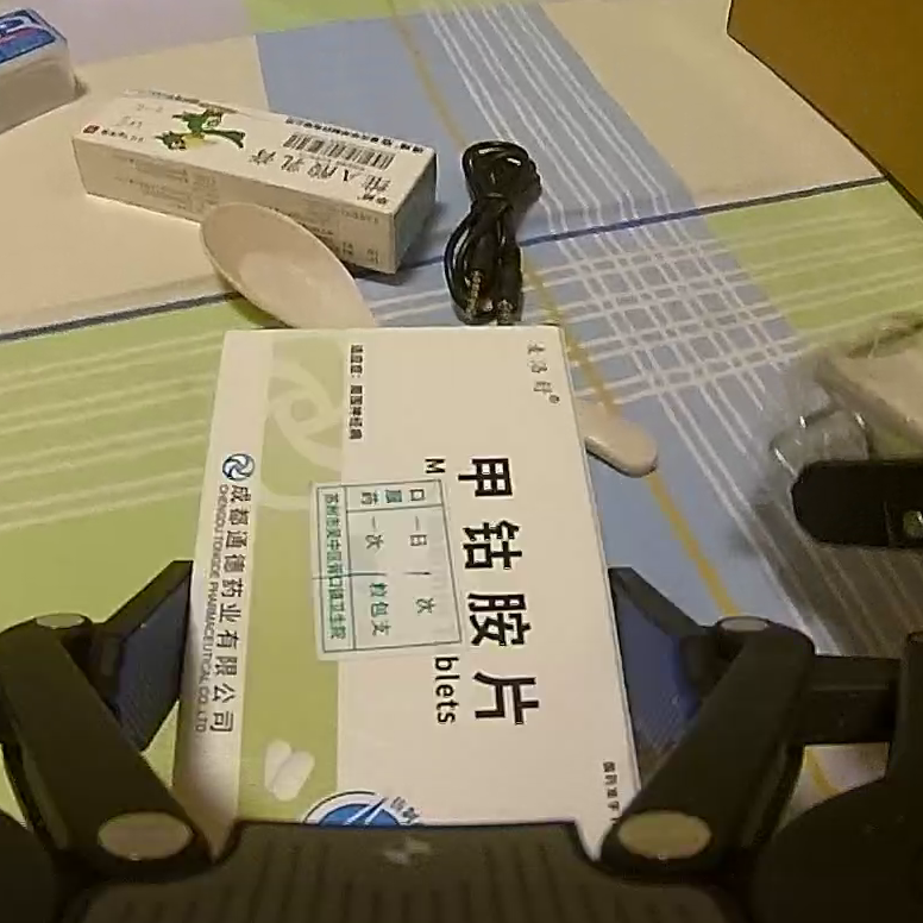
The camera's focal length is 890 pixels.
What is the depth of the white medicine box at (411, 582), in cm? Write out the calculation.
True span ~ 6.8 cm
Opposite edges: (192, 576), (607, 589)
Span in the image = sqrt((607 - 192)**2 + (589 - 576)**2) = 415 px
Depth = focal length * true span / span in the image = 890 * 6.8 / 415 = 14.6 cm
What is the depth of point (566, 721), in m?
0.126
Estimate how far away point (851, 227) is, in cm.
31.7
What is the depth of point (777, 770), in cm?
7.1
